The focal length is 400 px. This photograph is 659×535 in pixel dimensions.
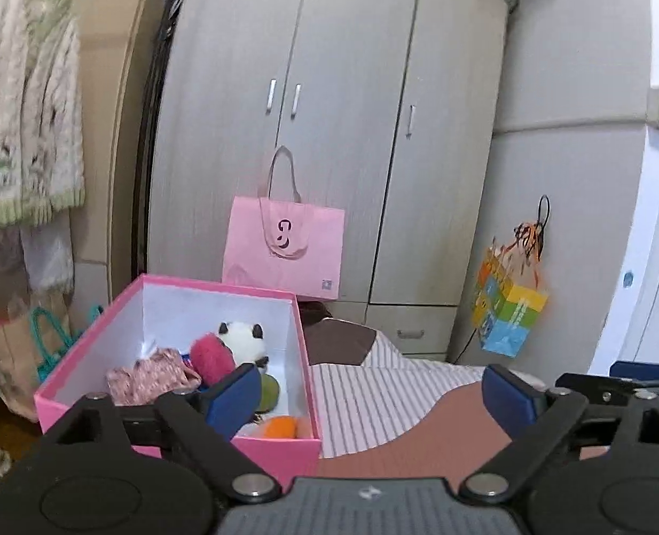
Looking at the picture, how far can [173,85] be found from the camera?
0.960 metres

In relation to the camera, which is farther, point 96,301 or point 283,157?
point 96,301

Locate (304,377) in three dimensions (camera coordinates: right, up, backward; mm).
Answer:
(-21, -89, -316)

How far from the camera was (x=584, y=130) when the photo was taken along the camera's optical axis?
0.790 metres

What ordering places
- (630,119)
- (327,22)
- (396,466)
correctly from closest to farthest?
(396,466)
(630,119)
(327,22)

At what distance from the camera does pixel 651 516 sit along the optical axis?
0.037 m

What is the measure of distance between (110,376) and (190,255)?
79.2 centimetres

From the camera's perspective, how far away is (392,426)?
1.390 feet

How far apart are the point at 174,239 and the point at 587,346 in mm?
1089

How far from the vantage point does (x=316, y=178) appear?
3.651 ft

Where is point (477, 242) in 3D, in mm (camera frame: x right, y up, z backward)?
(498, 86, -1279)

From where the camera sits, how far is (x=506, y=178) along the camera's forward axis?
115.1 centimetres

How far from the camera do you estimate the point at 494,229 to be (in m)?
1.191

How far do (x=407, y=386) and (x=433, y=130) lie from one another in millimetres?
883

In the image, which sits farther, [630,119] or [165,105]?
[165,105]

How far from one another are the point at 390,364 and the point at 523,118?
2.961 ft

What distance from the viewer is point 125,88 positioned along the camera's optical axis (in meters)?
1.027
